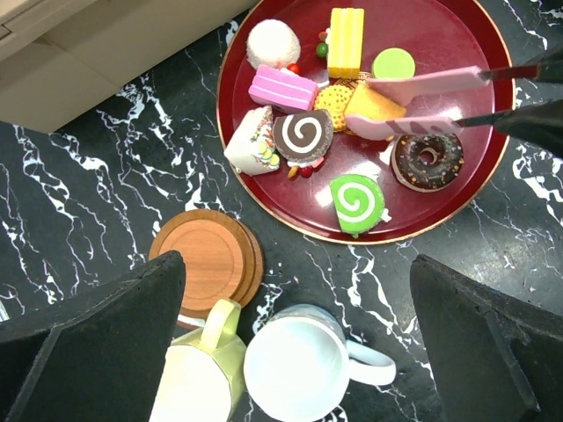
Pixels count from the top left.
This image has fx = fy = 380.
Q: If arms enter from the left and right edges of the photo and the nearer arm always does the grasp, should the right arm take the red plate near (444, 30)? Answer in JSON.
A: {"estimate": "yes"}
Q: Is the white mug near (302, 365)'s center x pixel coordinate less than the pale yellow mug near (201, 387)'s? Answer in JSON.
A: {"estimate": "no"}
